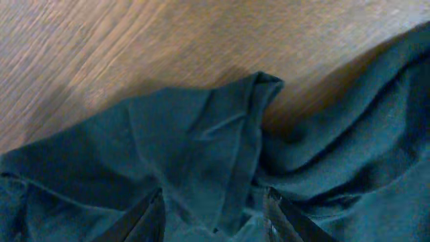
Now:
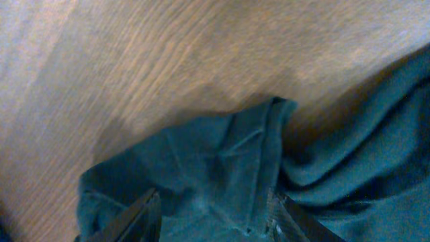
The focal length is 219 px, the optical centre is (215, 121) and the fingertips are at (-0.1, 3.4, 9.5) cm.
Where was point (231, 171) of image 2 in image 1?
[203, 159]
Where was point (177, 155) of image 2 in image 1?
[137, 134]
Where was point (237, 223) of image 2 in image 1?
[204, 222]
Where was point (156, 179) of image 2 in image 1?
[109, 163]
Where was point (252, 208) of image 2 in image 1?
[223, 205]
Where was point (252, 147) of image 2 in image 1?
[231, 131]
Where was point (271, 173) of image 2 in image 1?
[249, 164]
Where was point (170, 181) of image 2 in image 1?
[126, 167]
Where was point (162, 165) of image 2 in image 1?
[118, 146]
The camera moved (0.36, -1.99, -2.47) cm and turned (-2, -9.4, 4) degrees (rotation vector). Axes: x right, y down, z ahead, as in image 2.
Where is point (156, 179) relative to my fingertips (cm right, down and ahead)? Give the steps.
Same point in image 1: (109, 163)
Lens distortion: small
Corrected for the turn = (109, 163) rotated by (2, 9.4, -4) degrees = (154, 158)
Disparity in y = 158 - 179 = -21 px
Pixels from centre = 158 - 121 = 37 px
Depth = (focal length * move down - pixels from centre * move ahead) / disparity = (219 * (-1.99) - 37 * (-2.47)) / (-21) = (-435.81 - (-91.39)) / (-21) = -344.42 / (-21) = 16.4 cm
Right of the camera = (x - centre x) * depth / focal length = (156 - 215) * 16.4 / 219 = -4.4 cm
Down from the camera = (y - centre y) * depth / focal length = (179 - 121) * 16.4 / 219 = 4.3 cm
From the fingertips = (right, down, depth) - fingertips = (-4.4, 4.3, 16.4) - (-0.1, 3.4, 9.5) = (-4.3, 0.9, 6.9) cm
Between the fingers? no
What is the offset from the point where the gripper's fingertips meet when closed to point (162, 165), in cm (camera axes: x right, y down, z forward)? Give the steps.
Same point in image 1: (118, 146)
Lens distortion: small
Corrected for the turn = (118, 146) rotated by (2, 9.4, -4) degrees = (160, 142)
Disparity in y = 142 - 165 = -23 px
Pixels from centre = 142 - 121 = 21 px
Depth = (focal length * move down - pixels from centre * move ahead) / disparity = (219 * (-1.99) - 21 * (-2.47)) / (-23) = (-435.81 - (-51.87)) / (-23) = -383.94 / (-23) = 16.7 cm
Right of the camera = (x - centre x) * depth / focal length = (162 - 215) * 16.7 / 219 = -4.0 cm
Down from the camera = (y - centre y) * depth / focal length = (165 - 121) * 16.7 / 219 = 3.4 cm
From the fingertips = (right, down, depth) - fingertips = (-4.0, 3.4, 16.7) - (-0.1, 3.4, 9.5) = (-3.9, 0.0, 7.2) cm
Between the fingers? no
